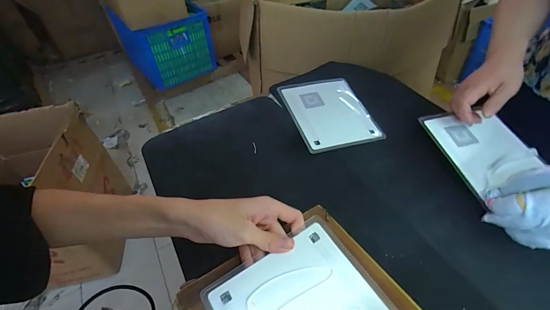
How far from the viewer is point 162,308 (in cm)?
105.9

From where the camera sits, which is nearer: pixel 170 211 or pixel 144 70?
pixel 170 211

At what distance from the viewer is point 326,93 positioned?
58.3cm

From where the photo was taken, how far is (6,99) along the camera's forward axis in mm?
1470

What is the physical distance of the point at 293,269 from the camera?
313 mm

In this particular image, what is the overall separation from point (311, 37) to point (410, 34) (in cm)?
24.2

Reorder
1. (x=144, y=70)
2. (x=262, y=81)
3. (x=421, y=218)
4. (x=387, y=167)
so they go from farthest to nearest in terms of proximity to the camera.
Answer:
(x=144, y=70) → (x=262, y=81) → (x=387, y=167) → (x=421, y=218)

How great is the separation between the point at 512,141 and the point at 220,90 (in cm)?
179.4

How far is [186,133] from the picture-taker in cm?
60.5

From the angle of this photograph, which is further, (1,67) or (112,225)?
(1,67)

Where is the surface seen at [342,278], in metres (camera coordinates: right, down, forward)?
(0.071, 0.129, 0.306)

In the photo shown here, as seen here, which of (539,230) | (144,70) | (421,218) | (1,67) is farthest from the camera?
(144,70)

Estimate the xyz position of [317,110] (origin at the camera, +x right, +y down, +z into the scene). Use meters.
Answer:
(0.081, -0.085, 0.554)

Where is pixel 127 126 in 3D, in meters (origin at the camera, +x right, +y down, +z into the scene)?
(-0.896, -0.174, 1.770)

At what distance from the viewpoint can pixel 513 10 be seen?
0.464 metres

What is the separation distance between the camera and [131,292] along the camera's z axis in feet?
3.633

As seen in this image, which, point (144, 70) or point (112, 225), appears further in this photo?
point (144, 70)

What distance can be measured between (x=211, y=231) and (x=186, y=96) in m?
1.807

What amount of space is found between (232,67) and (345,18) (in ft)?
5.425

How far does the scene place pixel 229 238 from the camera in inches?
11.83

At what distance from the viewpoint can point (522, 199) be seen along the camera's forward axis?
1.099 ft

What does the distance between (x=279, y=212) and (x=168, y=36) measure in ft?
5.411

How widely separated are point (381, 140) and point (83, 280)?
1198mm
